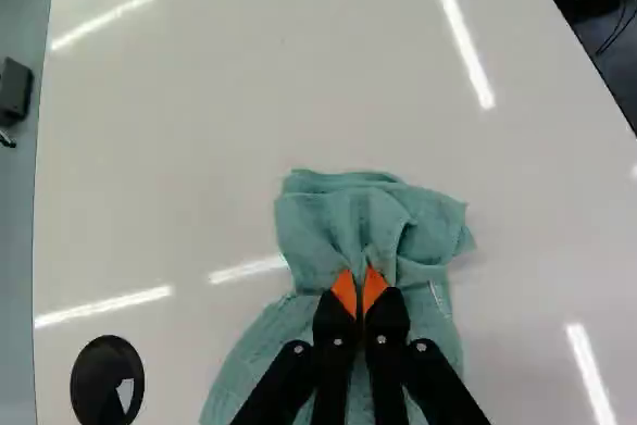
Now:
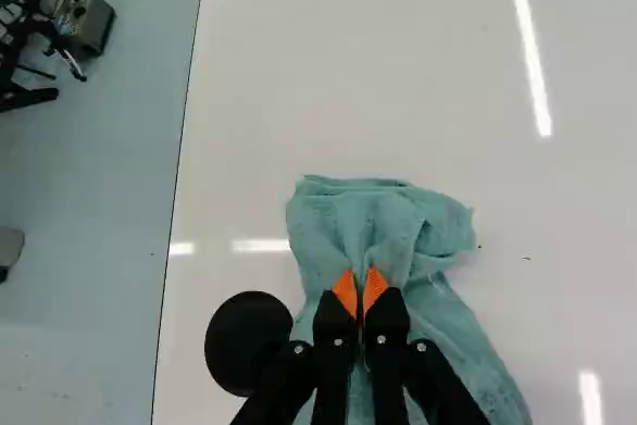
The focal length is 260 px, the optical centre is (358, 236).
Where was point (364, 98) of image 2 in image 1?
[173, 129]
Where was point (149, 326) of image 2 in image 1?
hidden
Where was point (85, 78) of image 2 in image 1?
[14, 144]
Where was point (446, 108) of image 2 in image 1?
[244, 124]
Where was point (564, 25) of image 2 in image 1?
[344, 22]
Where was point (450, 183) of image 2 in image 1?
[252, 195]
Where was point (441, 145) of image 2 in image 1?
[243, 160]
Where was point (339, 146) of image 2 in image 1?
[154, 180]
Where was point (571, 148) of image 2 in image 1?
[353, 140]
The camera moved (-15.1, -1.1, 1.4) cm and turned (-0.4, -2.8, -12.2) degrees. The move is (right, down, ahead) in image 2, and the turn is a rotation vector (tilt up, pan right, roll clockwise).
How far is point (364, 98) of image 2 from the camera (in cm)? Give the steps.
Match in image 1: (173, 129)
Lens distortion: small
With the camera's turn undone = (173, 129) rotated by (0.4, 2.8, 12.2) degrees = (217, 96)
Shift in x = 217 - 364 = -147 px
Pixels from centre = 217 - 358 = -141 px
Depth = (focal length * move right - pixels from centre * move ahead) / shift = (260 * (-15.1) - (-141) * 1.4) / (-147) = (-3926 - (-197.4)) / (-147) = -3728.6 / (-147) = 25.4 cm
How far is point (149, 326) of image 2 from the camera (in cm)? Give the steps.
Match in image 1: hidden, so can't triangulate
Estimated depth: about 110.2 cm
